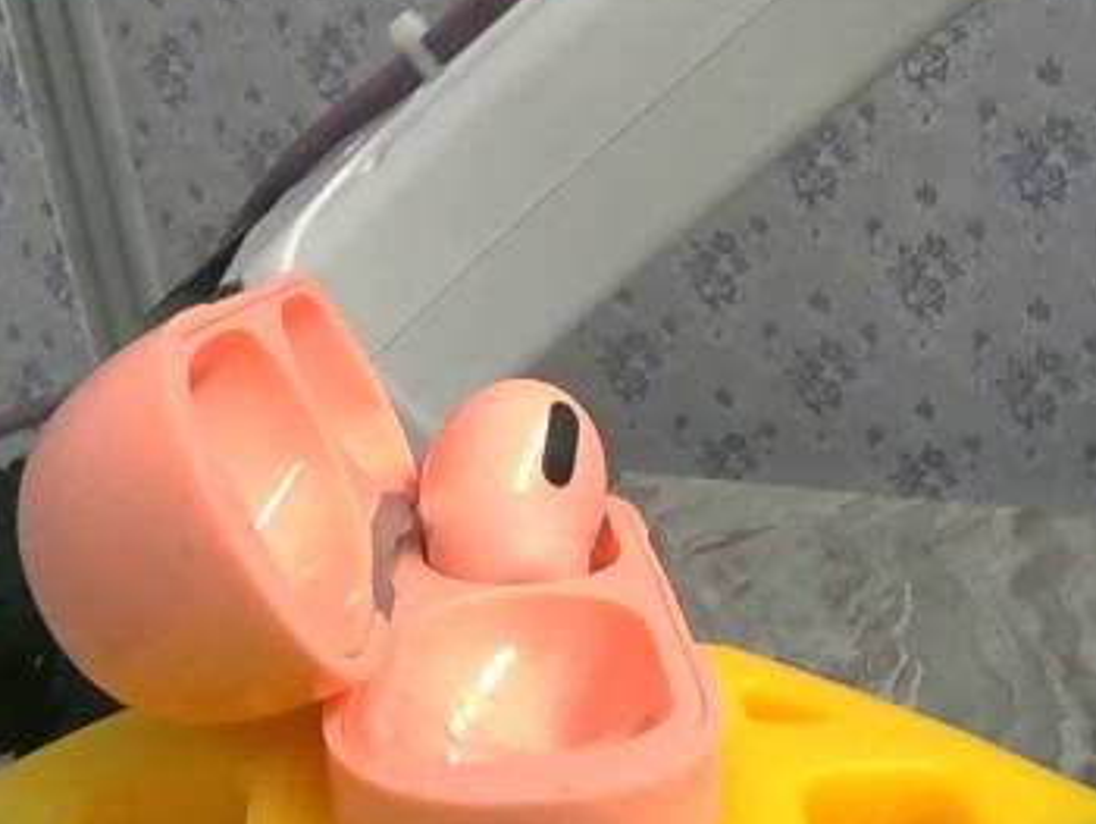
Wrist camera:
**the lid, width
In cm, please.**
Roughly 2.3 cm.

